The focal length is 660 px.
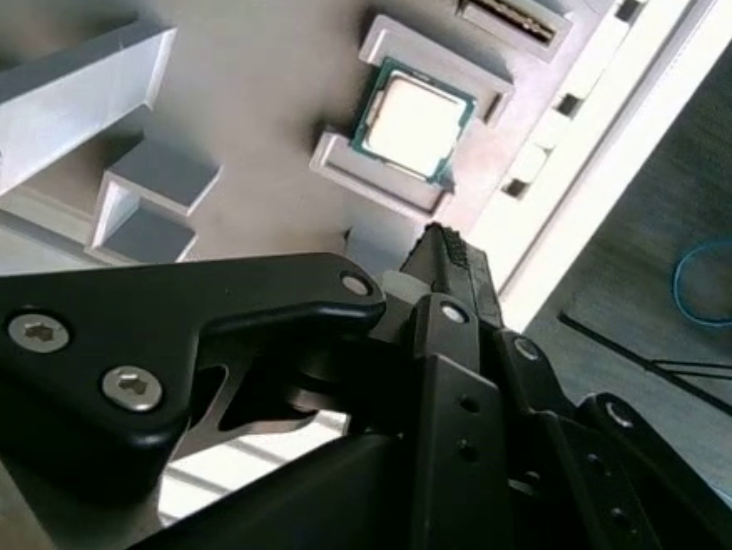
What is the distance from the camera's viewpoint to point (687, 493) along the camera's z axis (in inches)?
4.00

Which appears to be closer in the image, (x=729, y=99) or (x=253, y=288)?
(x=253, y=288)

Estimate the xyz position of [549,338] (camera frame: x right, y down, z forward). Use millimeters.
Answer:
(372, 129, 1327)

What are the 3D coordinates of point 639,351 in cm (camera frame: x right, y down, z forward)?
(56.2, 15.8, 132.8)

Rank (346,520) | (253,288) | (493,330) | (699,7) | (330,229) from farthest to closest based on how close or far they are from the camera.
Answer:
1. (330,229)
2. (699,7)
3. (493,330)
4. (253,288)
5. (346,520)

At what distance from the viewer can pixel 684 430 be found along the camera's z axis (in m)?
1.41

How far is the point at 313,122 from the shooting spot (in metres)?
0.27

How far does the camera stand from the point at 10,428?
2.90 inches

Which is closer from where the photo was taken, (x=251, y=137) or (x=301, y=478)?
(x=301, y=478)

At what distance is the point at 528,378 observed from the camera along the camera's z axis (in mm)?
119

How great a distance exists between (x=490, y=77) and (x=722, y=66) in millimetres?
986

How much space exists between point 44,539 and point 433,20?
8.90 inches

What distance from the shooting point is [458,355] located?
112 mm

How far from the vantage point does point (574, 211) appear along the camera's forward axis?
287 millimetres

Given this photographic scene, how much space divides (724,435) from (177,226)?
145.9 centimetres

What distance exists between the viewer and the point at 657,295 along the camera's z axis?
1.26 metres

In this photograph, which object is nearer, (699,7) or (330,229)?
(699,7)

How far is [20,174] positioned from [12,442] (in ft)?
0.44

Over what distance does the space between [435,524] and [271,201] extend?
233mm

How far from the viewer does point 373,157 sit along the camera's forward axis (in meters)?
0.27

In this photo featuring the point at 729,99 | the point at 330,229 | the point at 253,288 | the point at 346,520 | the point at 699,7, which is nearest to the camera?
the point at 346,520

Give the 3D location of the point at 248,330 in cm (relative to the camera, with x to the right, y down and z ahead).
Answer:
(-1.7, 0.8, 9.8)

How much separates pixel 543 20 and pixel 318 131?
0.10m
